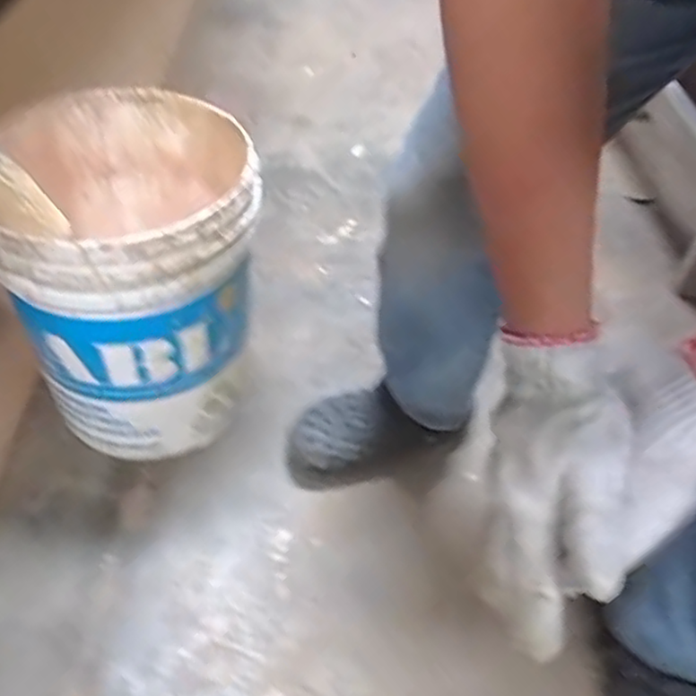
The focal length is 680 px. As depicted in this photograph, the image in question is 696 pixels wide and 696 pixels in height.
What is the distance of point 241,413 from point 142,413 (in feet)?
0.492

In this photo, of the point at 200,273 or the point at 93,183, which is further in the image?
the point at 93,183

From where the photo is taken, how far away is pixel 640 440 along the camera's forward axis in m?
0.359

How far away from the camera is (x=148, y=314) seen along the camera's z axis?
2.209 feet

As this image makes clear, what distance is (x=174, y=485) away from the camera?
0.846m

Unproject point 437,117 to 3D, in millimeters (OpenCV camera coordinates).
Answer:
(68, -177, 531)

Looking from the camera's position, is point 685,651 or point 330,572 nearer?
point 685,651

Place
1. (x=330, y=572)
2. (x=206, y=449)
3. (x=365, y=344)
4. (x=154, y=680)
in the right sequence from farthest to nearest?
1. (x=365, y=344)
2. (x=206, y=449)
3. (x=330, y=572)
4. (x=154, y=680)

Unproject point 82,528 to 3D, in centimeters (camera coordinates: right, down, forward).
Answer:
(-31.4, 21.4, 78.6)

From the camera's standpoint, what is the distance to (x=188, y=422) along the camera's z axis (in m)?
0.842

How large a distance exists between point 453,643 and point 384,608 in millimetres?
83

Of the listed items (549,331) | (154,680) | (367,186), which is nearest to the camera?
(549,331)

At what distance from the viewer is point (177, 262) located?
0.647 metres

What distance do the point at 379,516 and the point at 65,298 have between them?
469 millimetres

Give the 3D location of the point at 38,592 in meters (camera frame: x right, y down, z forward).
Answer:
(-0.340, 0.268, 0.724)

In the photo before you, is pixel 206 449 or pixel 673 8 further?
pixel 206 449

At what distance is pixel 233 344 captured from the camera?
0.801 meters

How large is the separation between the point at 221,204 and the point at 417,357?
24.9 cm

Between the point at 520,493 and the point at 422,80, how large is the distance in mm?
1458

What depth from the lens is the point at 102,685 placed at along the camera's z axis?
67.4cm

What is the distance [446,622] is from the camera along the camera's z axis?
2.558ft

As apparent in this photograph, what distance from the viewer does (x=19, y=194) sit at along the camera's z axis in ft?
2.253

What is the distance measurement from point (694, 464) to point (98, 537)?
654 millimetres
